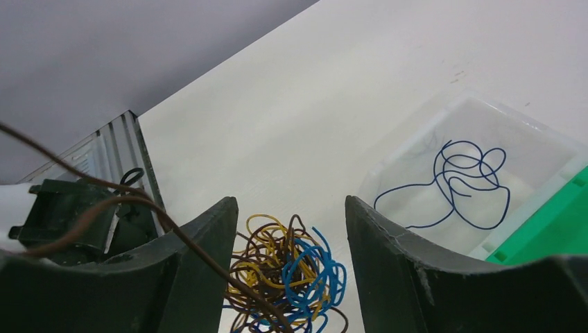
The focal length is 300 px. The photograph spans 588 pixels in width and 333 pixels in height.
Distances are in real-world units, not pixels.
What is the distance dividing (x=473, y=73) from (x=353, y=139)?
18.8 centimetres

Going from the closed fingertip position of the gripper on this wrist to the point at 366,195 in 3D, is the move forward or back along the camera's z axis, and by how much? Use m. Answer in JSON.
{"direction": "forward", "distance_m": 0.168}

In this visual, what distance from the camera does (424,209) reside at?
335 millimetres

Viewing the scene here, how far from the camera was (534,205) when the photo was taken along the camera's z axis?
0.238 metres

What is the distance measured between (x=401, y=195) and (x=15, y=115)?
0.645 m

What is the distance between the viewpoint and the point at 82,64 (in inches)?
20.34

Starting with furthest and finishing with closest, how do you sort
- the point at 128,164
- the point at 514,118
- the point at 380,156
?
the point at 128,164
the point at 380,156
the point at 514,118

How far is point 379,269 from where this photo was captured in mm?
91

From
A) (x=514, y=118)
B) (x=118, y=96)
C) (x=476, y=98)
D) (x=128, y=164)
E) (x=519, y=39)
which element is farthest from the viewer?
(x=118, y=96)

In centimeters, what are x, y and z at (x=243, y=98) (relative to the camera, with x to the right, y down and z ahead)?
(-8.4, -11.9, 51.8)

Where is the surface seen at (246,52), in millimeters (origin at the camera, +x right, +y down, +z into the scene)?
(-90, -225, 583)

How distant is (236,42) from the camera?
62.2 cm

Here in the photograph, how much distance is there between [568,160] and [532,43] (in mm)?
240

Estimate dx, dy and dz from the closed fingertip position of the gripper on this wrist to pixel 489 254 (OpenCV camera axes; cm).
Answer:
(15.4, 5.1, 8.0)

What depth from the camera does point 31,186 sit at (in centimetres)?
30.9

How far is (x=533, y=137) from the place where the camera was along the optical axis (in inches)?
10.95

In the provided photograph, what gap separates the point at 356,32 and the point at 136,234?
0.470 meters

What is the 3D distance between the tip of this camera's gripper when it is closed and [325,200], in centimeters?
23.5

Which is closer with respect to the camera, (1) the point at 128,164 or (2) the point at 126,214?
(2) the point at 126,214

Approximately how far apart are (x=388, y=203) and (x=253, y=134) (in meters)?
0.231

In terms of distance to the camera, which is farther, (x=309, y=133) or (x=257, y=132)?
(x=257, y=132)

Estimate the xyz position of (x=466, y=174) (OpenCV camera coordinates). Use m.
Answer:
(0.194, 0.008, 0.332)

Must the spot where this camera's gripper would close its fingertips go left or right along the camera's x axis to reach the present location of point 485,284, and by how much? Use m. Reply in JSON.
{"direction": "right", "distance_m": 0.030}

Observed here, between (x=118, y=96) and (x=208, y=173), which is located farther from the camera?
(x=118, y=96)

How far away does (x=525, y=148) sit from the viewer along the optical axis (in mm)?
295

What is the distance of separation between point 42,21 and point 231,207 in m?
0.532

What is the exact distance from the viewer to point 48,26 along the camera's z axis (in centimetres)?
46.0
